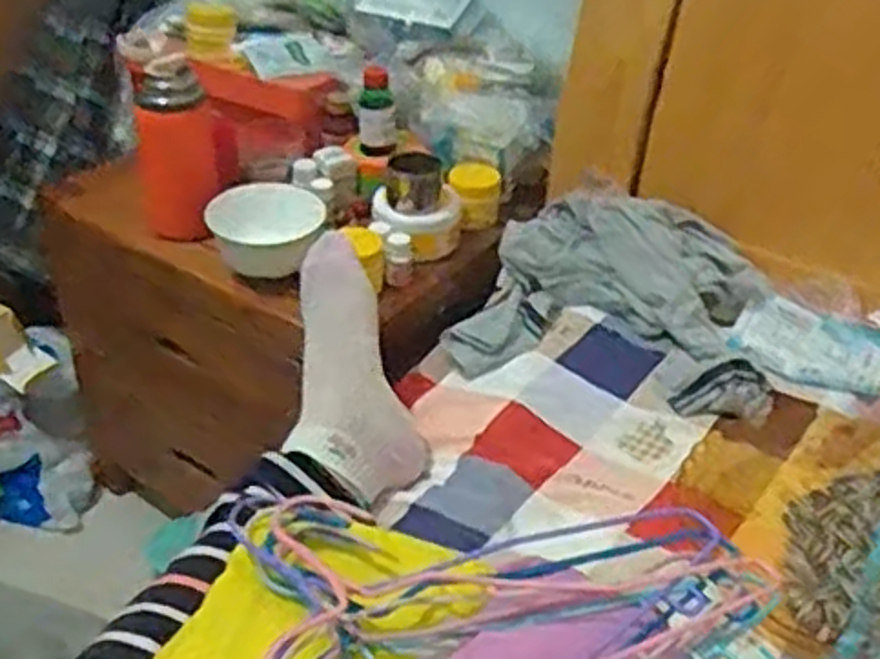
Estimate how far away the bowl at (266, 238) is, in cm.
112.9
